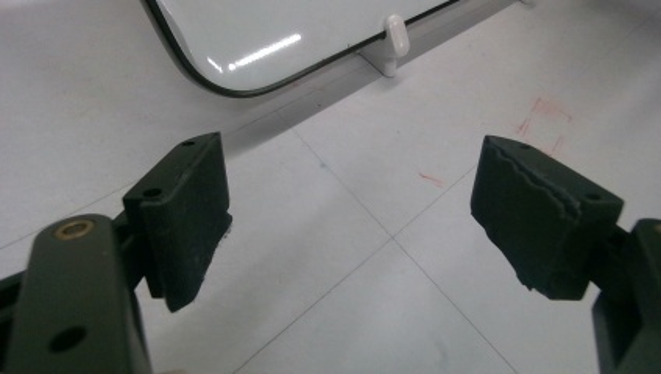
the depth at the point at x=549, y=58, in mm?
Answer:
253 millimeters
What is the direct line distance between the point at x=549, y=58 and the point at x=340, y=72, in mm?
Answer:
166 millimeters
I'd like the distance from the camera to the point at x=427, y=323. (in mm)
Answer:
143 millimeters
What's the as-the-crow-flies distance from the point at x=125, y=50 to the point at x=100, y=133, in mm?
Answer:
60 millimeters
Check whether the distance from the camera to the point at x=340, y=72 is below 400 millimeters. Yes or no?
Answer:
yes
What is the depth value of the point at x=127, y=158, in mm?
Answer:
159 millimeters
Given 90 millimeters, is the point at x=100, y=133 nearer the camera than that? Yes or no?
Answer:
no
Can you tell how far the point at x=250, y=122 is from the camera, in mm?
Answer:
181 millimeters
